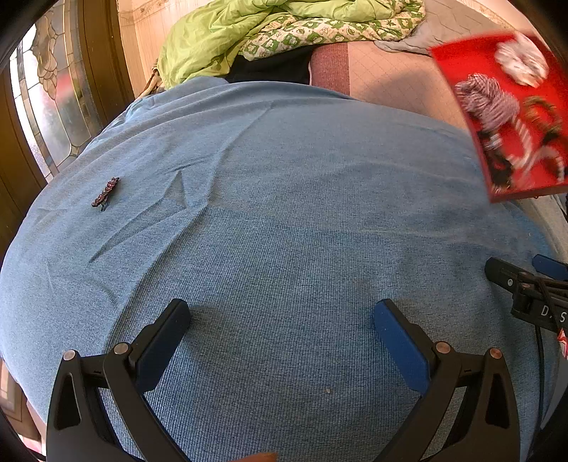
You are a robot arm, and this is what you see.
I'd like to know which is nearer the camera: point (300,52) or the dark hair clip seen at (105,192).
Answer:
The dark hair clip seen at (105,192), by the look of it.
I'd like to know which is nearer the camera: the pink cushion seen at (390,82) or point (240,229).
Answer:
Point (240,229), by the look of it.
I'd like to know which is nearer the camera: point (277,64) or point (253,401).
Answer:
Point (253,401), by the look of it.
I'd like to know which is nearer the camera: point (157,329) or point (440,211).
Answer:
Point (157,329), by the look of it.
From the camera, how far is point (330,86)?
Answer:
Approximately 46.3 centimeters.
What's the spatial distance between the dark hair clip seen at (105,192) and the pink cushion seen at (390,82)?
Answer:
I get 63.3 centimeters.
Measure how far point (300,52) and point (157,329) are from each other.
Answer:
About 66.1 centimeters.
